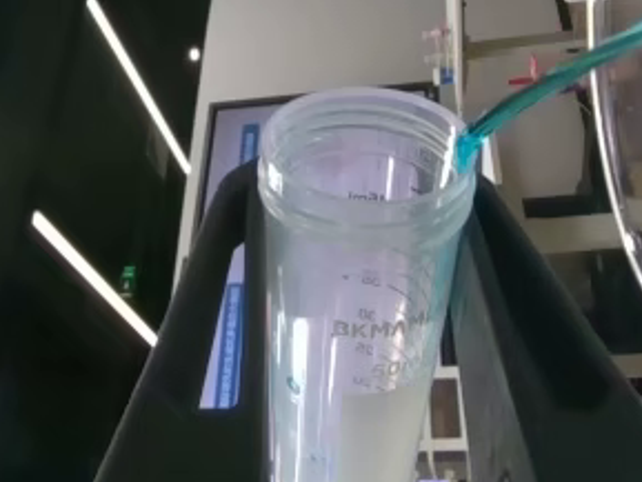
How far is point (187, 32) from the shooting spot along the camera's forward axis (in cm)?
573.6

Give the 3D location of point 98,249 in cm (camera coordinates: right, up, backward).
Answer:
(-161.1, -6.4, -514.4)

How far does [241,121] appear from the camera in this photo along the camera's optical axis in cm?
357.5

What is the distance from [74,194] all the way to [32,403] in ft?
4.70

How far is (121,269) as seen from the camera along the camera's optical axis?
5348 mm

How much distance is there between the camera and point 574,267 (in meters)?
2.98

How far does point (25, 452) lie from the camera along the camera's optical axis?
14.912 ft

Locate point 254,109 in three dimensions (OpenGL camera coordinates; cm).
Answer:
(-33.8, 66.1, -358.8)

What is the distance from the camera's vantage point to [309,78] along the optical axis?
13.095ft

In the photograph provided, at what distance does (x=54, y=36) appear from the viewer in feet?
16.08

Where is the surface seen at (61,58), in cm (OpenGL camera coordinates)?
(-183.8, 128.6, -495.0)

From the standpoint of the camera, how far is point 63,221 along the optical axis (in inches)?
192.15

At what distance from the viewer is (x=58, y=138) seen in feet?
16.03
